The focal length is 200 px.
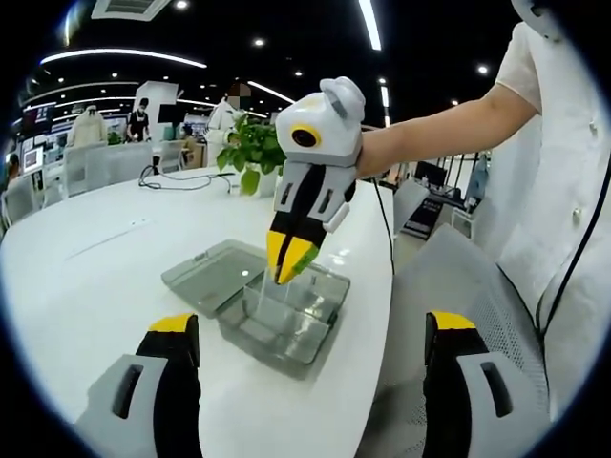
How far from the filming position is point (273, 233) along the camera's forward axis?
0.627ft

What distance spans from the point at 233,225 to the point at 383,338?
16.27 inches

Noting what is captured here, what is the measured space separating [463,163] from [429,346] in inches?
196.09

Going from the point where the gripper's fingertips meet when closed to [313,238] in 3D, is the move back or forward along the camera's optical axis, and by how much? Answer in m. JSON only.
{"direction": "forward", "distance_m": 0.060}

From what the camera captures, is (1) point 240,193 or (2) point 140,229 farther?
(1) point 240,193

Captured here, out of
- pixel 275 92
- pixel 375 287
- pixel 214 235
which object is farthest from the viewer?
pixel 275 92

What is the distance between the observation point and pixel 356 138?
16.7 cm

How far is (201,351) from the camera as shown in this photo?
0.171 m

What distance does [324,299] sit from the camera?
0.974ft

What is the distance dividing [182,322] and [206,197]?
65.4 centimetres

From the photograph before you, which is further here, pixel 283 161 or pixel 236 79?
pixel 236 79

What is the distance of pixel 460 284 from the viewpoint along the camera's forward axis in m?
0.221

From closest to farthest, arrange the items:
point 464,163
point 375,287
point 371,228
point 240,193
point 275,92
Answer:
1. point 375,287
2. point 371,228
3. point 240,193
4. point 464,163
5. point 275,92

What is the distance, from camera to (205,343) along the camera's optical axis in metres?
0.184

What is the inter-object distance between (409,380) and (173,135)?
4007 mm

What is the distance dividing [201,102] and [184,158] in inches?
106.07

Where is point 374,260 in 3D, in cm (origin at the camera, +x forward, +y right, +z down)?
(44.3, 15.0, 7.7)

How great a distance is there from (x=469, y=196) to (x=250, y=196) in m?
2.870

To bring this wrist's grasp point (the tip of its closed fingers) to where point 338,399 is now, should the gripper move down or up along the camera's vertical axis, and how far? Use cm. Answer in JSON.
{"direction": "down", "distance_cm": 12.0}

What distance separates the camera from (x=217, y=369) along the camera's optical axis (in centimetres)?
15.7

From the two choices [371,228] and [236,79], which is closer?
[371,228]

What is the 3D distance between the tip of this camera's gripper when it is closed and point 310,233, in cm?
8.2

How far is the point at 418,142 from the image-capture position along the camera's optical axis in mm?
228

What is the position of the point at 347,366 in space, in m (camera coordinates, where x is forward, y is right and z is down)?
(0.192, 0.045, 0.164)

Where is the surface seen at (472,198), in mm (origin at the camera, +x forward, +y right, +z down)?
(2070, 2221, -393)

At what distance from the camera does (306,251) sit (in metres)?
0.173

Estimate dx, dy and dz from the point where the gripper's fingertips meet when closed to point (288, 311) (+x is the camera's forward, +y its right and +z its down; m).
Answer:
(0.094, -0.027, 0.035)
